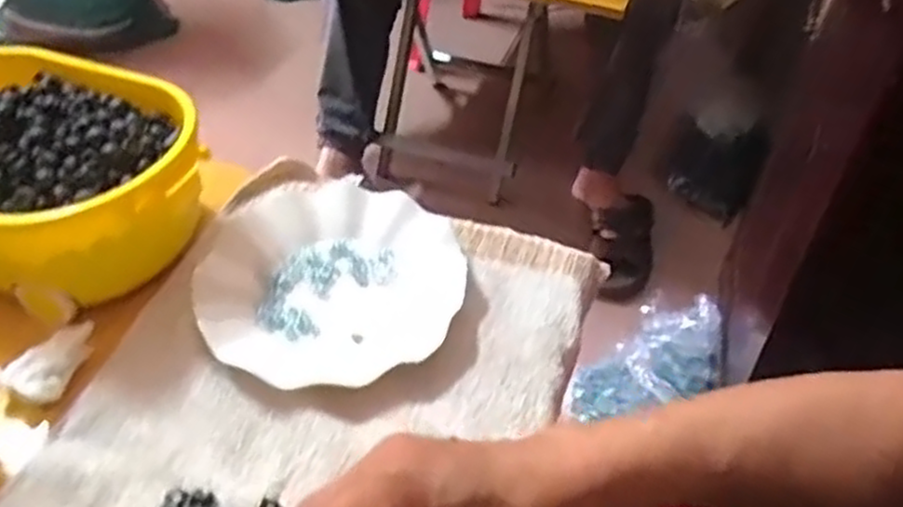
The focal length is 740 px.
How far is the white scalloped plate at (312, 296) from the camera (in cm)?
54.0
